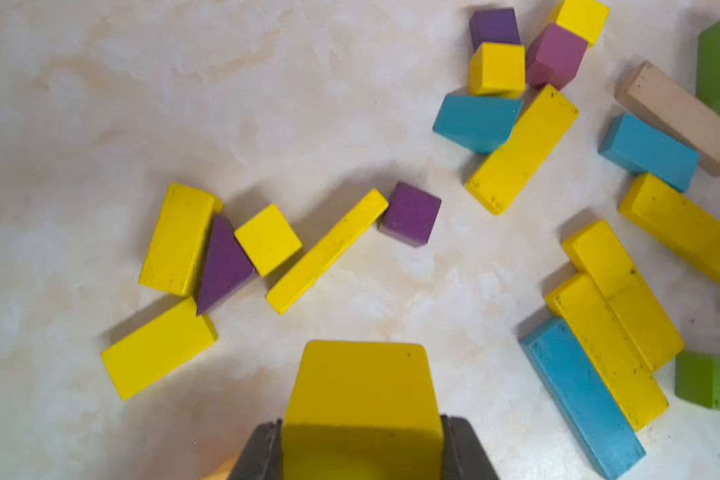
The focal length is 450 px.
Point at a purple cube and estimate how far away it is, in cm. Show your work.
Position in the image: (412, 207)
Opposite edges: (401, 239), (421, 190)
Size in the image = sqrt((421 - 401)^2 + (239 - 190)^2) = 53 px
True size ≈ 3.1 cm
Distance from the camera = focal length * true size / size in the image = 450 * 3.1 / 53 = 26.3 cm
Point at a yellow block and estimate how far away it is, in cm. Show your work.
Position in the image: (660, 210)
Opposite edges: (677, 254), (706, 213)
Size in the image = sqrt((706 - 677)^2 + (254 - 213)^2) = 50 px
True size ≈ 3.4 cm
Distance from the camera = focal length * true size / size in the image = 450 * 3.4 / 50 = 30.6 cm
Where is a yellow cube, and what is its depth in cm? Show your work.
Position in the image: (269, 241)
Opposite edges: (252, 218), (284, 262)
Size in the image = sqrt((284 - 252)^2 + (262 - 218)^2) = 54 px
True size ≈ 3.1 cm
Distance from the camera = focal length * true size / size in the image = 450 * 3.1 / 54 = 25.8 cm
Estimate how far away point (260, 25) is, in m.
0.323
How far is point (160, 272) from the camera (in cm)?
26.2
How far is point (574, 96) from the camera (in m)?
0.332
